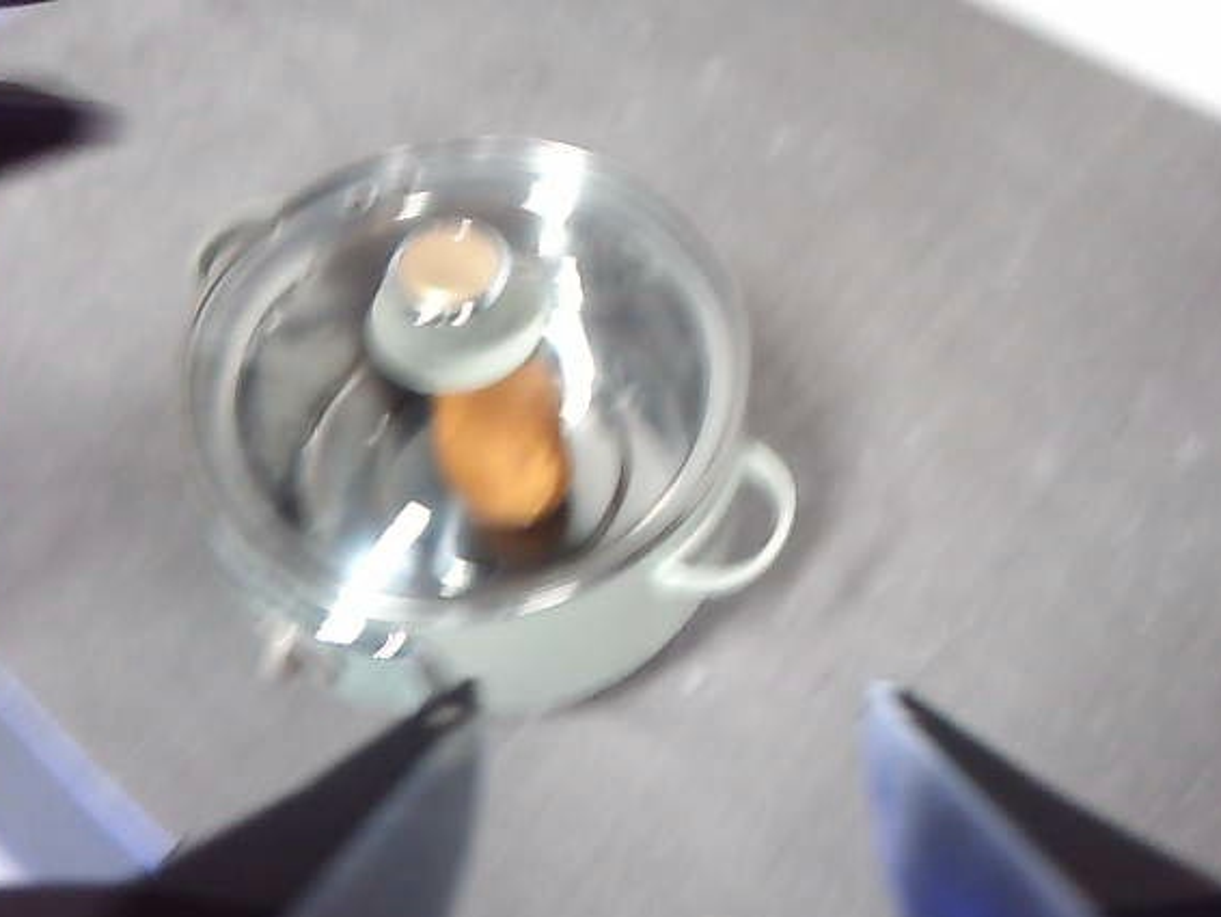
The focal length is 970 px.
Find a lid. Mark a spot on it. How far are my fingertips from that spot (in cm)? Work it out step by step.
Where the fingertips would meet: at (678, 702), depth ≈ 13.4 cm
Lid: at (344, 523), depth ≈ 48.6 cm
Forward = object depth − fingertip depth = 48.6 − 13.4 = 35.2 cm
Right of the fingertips ≈ -16.7 cm
Down from the fingertips ≈ -2.2 cm
Total distance = √(forward² + right² + down²) = √(35.2² + (-16.7)² + (-2.2)²) = 39.0 cm
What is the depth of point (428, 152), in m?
0.46
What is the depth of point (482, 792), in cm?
46.7
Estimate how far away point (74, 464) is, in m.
0.54
